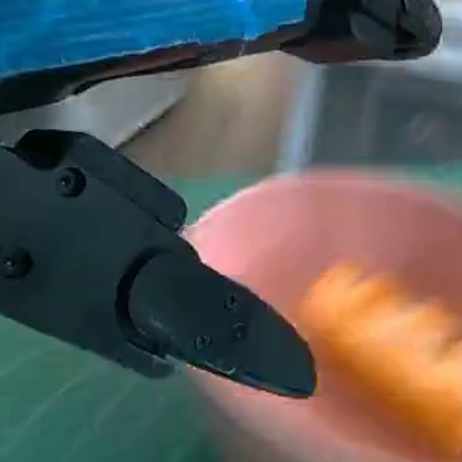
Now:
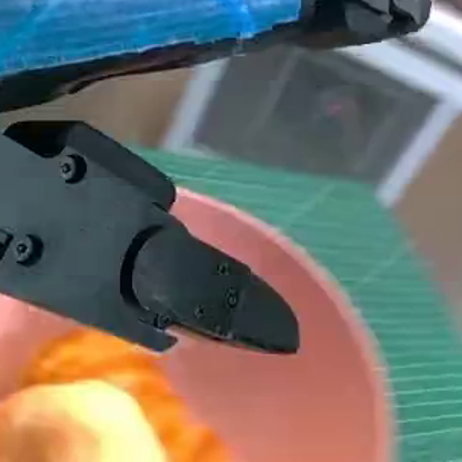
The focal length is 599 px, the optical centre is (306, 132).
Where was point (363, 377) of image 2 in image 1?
out of view
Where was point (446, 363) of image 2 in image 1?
out of view
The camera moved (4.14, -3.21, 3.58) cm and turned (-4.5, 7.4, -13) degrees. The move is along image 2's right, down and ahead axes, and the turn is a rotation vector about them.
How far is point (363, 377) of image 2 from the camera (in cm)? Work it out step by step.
In image 1: out of view, so can't triangulate
Depth ~ 27.3 cm
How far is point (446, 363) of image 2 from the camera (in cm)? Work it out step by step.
In image 1: out of view, so can't triangulate
Depth ~ 42.8 cm
